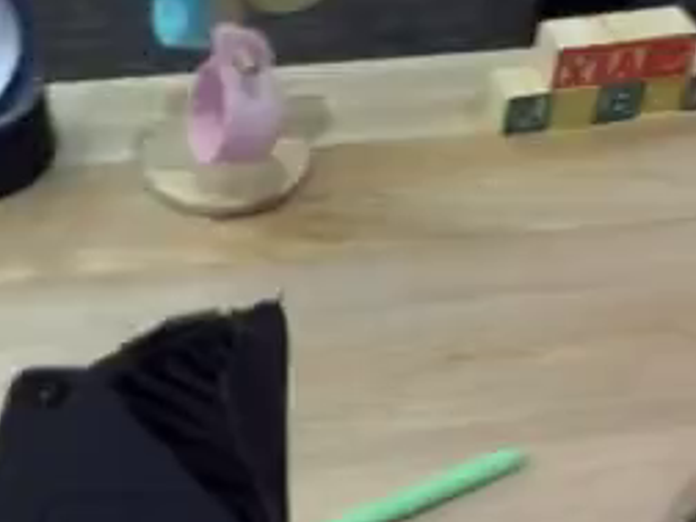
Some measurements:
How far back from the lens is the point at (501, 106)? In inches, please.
~24.3 inches
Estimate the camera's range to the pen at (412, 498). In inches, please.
~17.3 inches
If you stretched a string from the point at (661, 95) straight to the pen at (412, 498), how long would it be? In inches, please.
~13.0 inches
